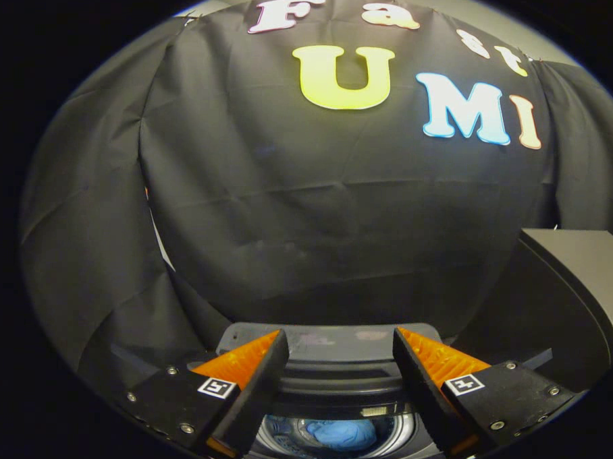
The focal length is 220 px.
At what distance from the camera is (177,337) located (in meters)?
0.589

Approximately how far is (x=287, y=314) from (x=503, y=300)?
783 mm

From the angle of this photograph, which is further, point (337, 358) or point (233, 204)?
point (233, 204)

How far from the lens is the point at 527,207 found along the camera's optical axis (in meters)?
0.595

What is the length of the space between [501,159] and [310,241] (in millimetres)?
819

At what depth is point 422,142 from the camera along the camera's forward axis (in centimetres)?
59.5

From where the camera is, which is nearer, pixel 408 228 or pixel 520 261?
pixel 520 261

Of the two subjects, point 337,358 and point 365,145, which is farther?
point 365,145

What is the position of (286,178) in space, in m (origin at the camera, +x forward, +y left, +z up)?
(0.653, 0.064, 0.177)

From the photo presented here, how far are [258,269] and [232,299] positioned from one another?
18.8 cm

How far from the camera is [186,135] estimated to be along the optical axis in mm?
527

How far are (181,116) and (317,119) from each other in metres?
0.418

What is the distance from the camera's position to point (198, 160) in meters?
0.575

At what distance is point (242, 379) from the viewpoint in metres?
0.080

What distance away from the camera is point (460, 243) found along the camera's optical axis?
709 millimetres

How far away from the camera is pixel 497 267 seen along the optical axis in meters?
0.728

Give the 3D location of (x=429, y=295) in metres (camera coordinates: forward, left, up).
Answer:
(0.810, -0.527, -0.328)
